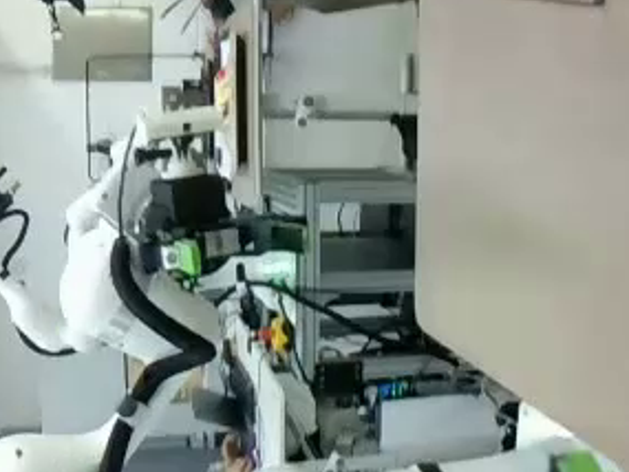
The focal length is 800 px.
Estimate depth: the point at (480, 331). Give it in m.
0.863 m
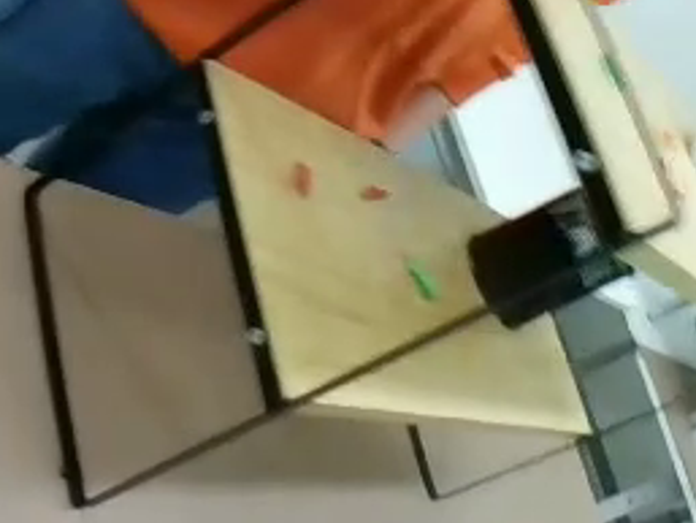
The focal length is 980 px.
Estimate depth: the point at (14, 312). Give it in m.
0.553 m
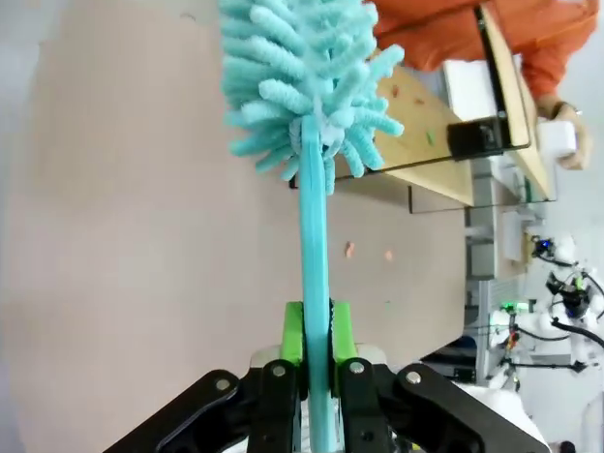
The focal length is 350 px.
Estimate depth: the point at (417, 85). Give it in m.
0.579 m
